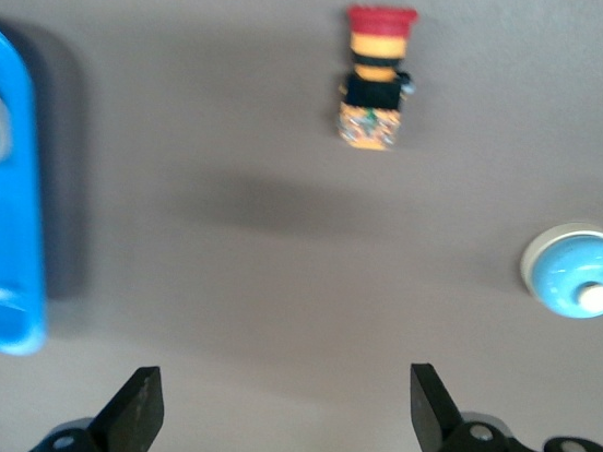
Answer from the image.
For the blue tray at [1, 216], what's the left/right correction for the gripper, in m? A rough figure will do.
0.23 m to the left
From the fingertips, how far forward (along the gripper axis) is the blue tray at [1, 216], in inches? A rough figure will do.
7 in
